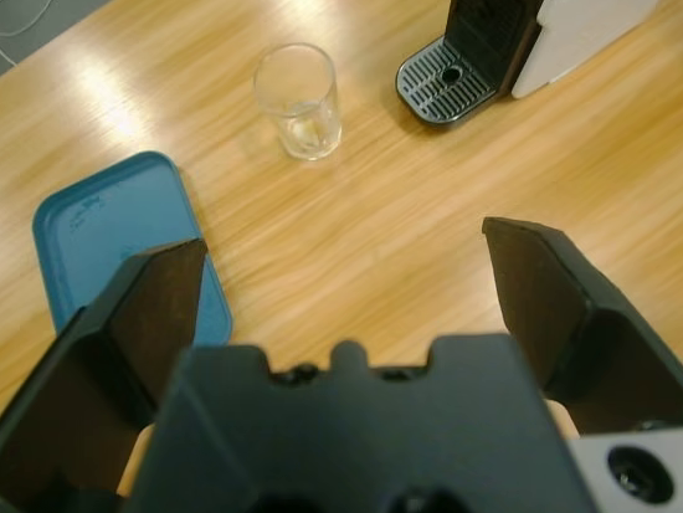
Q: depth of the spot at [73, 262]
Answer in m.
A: 0.394 m
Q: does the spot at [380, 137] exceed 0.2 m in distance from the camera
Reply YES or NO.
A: YES
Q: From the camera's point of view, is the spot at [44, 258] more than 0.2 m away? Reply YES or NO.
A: YES
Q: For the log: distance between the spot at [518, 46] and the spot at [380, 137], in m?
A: 0.143 m
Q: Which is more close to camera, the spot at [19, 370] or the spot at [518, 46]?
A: the spot at [518, 46]
